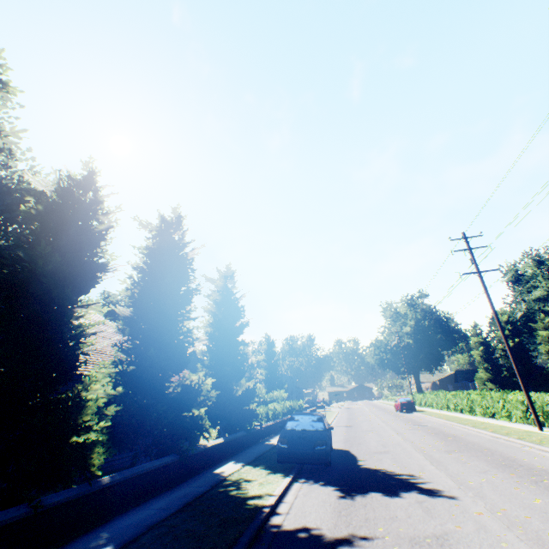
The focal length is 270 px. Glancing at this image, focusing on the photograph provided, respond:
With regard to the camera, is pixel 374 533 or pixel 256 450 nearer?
pixel 374 533

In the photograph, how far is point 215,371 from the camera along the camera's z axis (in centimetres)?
1511

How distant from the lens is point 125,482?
6.59 meters

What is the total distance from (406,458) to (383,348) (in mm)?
55210

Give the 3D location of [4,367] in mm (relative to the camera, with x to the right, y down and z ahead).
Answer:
(-5524, 1906, 5621)

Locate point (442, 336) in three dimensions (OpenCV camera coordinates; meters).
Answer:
(38.99, 14.46, 63.81)

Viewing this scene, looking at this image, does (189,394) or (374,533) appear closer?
(374,533)

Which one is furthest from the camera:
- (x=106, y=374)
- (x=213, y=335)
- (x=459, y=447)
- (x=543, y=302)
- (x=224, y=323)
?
(x=543, y=302)

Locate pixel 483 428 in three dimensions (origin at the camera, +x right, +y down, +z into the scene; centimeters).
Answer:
(1209, 891, 1589)

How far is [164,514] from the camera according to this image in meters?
6.01

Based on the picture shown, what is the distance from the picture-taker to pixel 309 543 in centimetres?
469

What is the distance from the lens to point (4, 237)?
1031cm

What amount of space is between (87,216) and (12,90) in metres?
3.36

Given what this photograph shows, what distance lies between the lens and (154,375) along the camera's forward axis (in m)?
9.61

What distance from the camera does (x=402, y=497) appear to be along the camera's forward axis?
6.43 m

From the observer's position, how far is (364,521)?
5344 mm

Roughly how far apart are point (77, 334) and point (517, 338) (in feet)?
187

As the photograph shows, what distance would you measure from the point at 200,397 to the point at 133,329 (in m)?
3.46

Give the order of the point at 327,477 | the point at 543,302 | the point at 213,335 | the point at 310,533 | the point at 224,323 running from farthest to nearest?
the point at 543,302
the point at 224,323
the point at 213,335
the point at 327,477
the point at 310,533

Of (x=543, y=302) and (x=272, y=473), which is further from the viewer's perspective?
(x=543, y=302)

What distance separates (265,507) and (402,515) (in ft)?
9.34

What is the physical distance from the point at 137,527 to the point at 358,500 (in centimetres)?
480

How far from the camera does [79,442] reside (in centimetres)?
632
